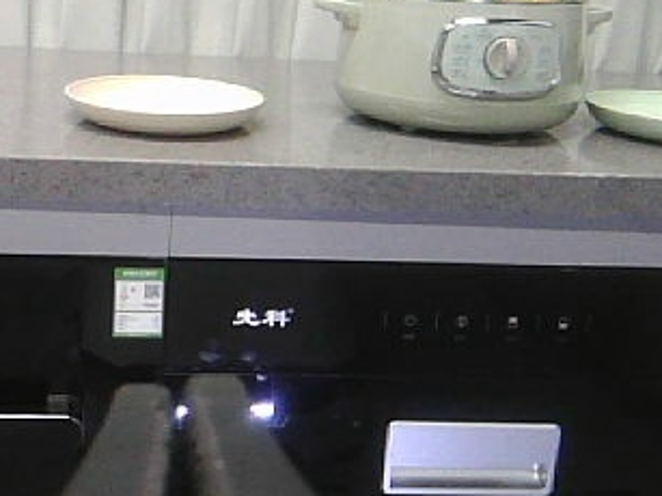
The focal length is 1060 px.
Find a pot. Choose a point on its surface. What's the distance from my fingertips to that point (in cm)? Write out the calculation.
Where the fingertips would meet: at (181, 445), depth: about 12.0 cm
Pot: at (488, 65), depth: about 97.8 cm
Forward = object depth - fingertip depth = 97.8 - 12.0 = 85.8 cm
Right of the fingertips: about 28.2 cm
Down from the fingertips: about -13.4 cm
Total distance = sqrt(forward^2 + right^2 + down^2) = sqrt(85.8^2 + 28.2^2 + (-13.4)^2) = 91.3 cm
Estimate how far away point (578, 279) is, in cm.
96.0
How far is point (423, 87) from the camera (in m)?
1.002
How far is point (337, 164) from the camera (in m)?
0.909
